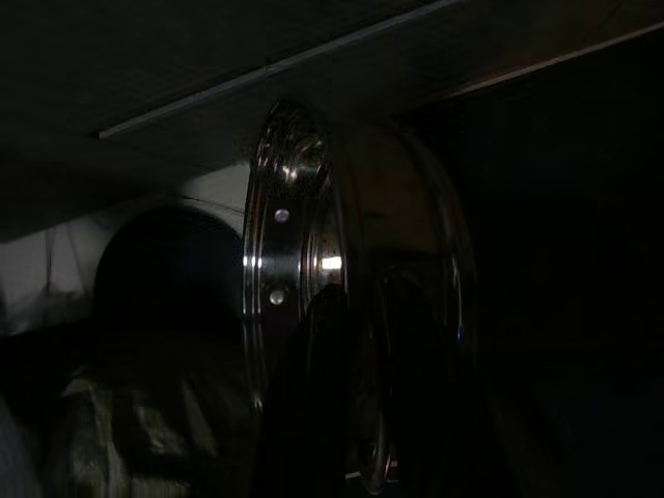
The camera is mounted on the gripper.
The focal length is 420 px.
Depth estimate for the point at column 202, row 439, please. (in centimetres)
Roughly 48.3 cm from the viewpoint.
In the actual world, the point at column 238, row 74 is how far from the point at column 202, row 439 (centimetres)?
Estimated: 40.3 cm.
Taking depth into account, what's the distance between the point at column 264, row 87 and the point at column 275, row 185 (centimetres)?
I'd say 17.5 cm.
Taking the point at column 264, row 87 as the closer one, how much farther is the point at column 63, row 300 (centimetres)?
That's about 38.3 cm.
